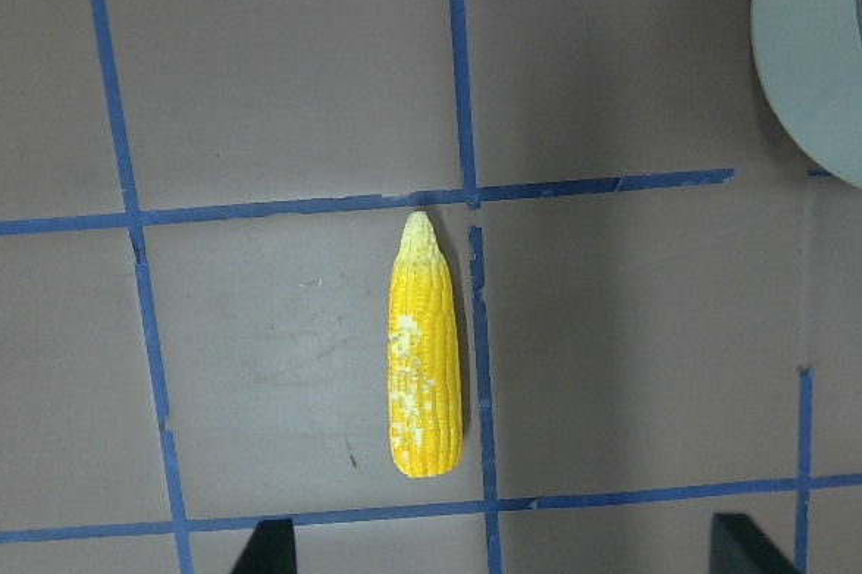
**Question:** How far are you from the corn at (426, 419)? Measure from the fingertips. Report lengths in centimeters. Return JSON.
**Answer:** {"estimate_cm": 31.4}

